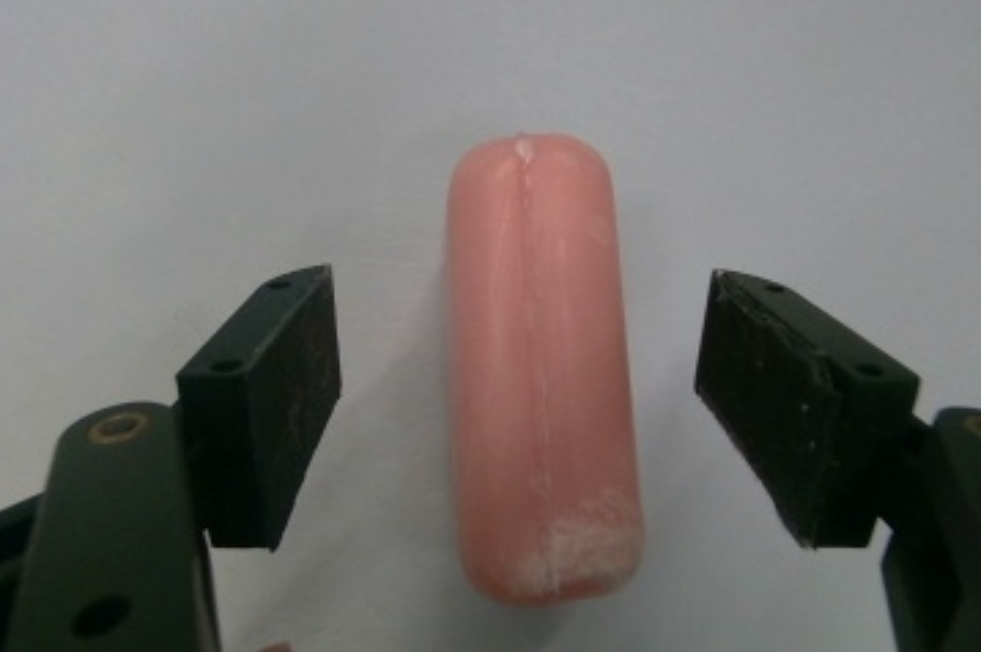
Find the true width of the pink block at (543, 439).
28 mm
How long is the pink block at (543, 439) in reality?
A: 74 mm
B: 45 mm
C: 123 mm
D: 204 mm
A
